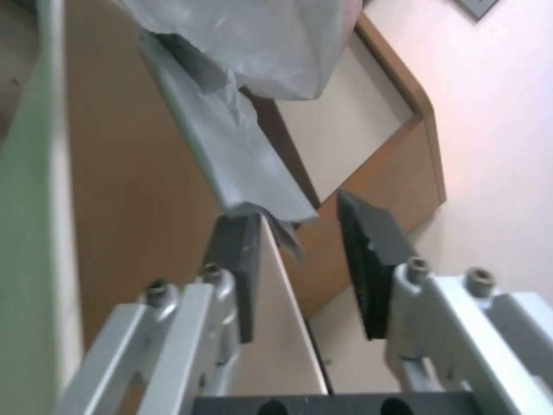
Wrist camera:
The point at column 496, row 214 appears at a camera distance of 53 cm.
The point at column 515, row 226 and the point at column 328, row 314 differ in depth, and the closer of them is the point at column 515, row 226.
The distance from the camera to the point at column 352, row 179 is 37 cm.
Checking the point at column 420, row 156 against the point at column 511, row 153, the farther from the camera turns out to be the point at column 511, row 153.
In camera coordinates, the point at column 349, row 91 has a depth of 41 cm.
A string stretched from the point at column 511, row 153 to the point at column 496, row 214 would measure 10 cm.
